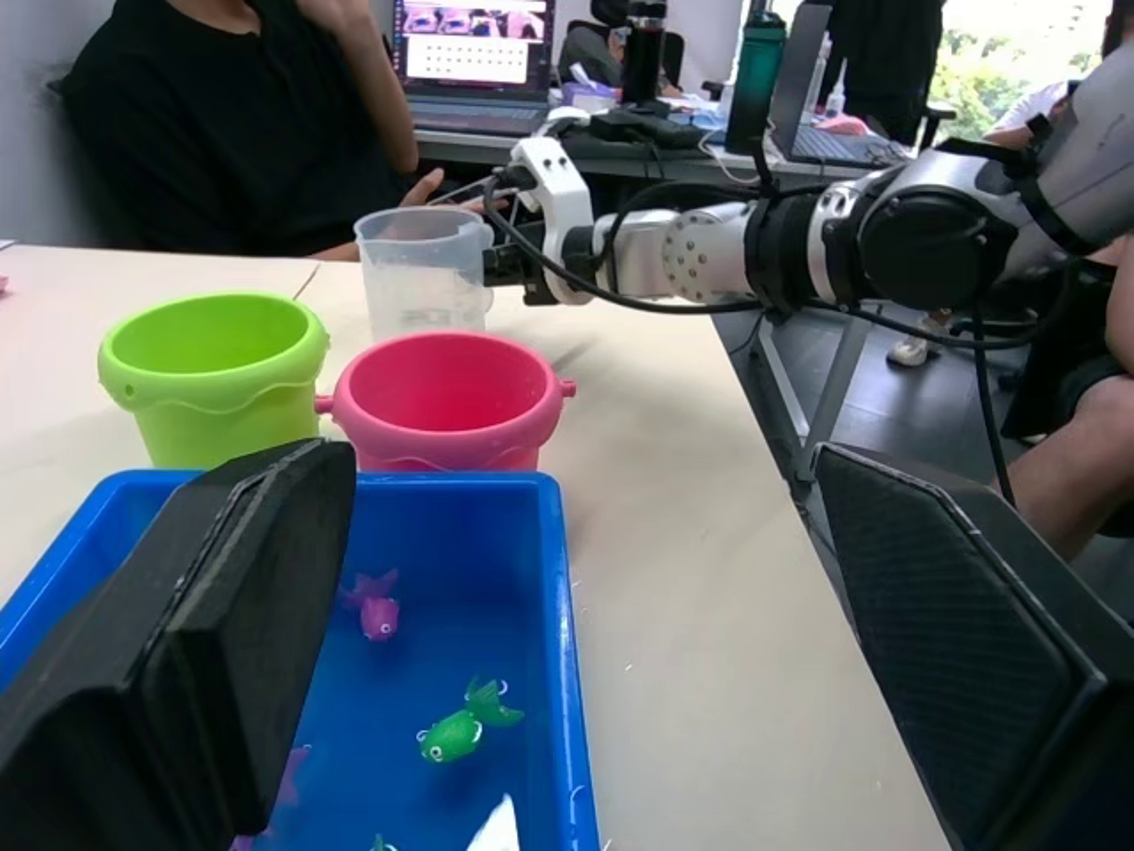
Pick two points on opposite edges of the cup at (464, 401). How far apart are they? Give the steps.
True size ≈ 12.1 cm
Edges: (316, 401), (562, 401)
Size in the image = 562 - 316 = 246 px
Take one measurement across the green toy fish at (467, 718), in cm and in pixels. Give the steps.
True size ≈ 3.4 cm
Edges: (420, 750), (500, 697)
Size in the image = sqrt((500 - 420)^2 + (750 - 697)^2) = 96 px
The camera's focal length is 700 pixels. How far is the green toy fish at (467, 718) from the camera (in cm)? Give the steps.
Distance from the camera = focal length * true size / size in the image = 700 * 3.4 / 96 = 24.8 cm
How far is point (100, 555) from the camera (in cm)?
26.7
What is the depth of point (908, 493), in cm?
7.7
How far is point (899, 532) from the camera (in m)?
0.08
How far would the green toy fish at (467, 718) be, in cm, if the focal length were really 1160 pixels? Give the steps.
Distance from the camera = focal length * true size / size in the image = 1160 * 3.4 / 96 = 41.1 cm
